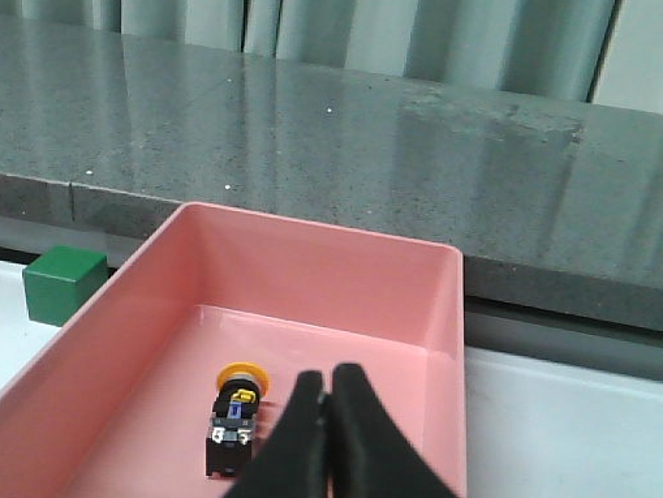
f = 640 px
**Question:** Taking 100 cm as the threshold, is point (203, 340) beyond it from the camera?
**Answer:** No.

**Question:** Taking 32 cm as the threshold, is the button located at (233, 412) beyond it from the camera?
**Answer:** Yes.

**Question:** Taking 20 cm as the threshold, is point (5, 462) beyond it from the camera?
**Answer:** Yes.

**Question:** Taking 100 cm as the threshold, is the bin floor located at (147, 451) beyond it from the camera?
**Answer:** No.

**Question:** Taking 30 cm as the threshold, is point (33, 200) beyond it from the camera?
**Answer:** Yes.

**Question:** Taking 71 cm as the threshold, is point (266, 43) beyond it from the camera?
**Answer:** Yes.

